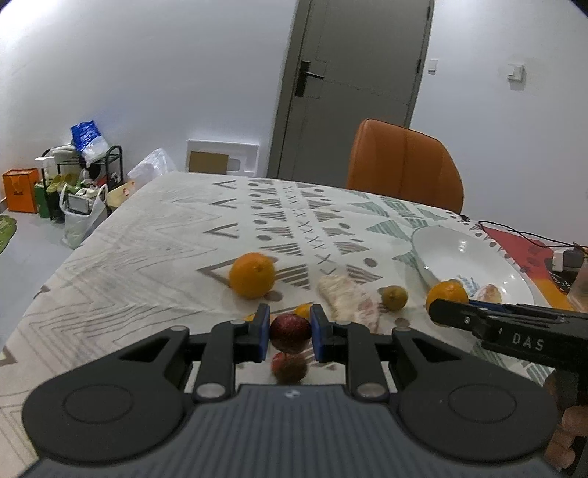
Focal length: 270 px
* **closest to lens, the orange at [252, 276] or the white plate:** The orange
